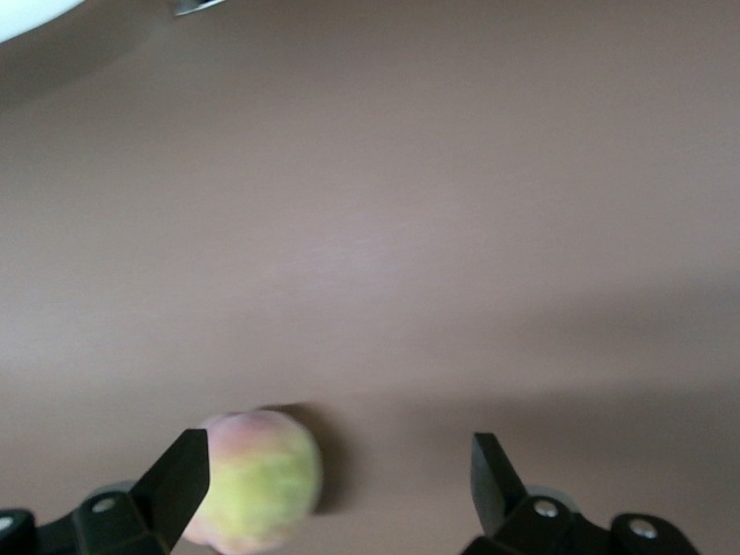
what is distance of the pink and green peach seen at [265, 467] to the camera 0.223 meters
